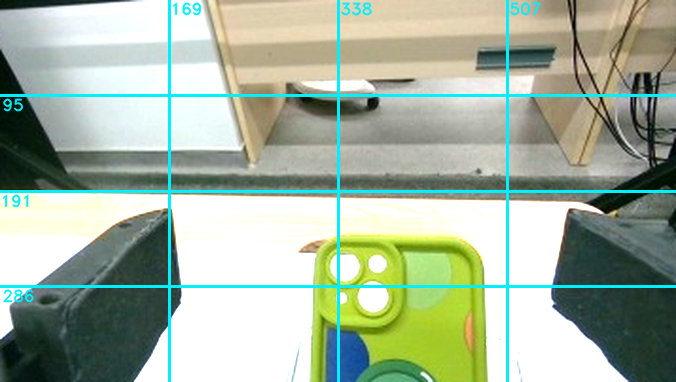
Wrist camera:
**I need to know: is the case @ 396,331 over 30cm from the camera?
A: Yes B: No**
B: No

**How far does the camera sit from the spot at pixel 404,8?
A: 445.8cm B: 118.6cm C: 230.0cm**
B: 118.6cm

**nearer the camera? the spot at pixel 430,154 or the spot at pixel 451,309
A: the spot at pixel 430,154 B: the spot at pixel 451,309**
B: the spot at pixel 451,309

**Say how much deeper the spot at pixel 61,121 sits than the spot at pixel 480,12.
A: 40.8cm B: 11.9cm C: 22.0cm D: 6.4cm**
A: 40.8cm

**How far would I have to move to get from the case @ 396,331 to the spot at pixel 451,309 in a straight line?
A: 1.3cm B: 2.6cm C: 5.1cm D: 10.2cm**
B: 2.6cm

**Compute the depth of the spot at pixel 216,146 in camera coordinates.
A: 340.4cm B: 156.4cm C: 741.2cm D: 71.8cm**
B: 156.4cm

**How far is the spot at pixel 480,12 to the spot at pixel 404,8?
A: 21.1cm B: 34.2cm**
A: 21.1cm

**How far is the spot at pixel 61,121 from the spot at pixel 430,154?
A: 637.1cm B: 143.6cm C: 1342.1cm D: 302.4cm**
B: 143.6cm

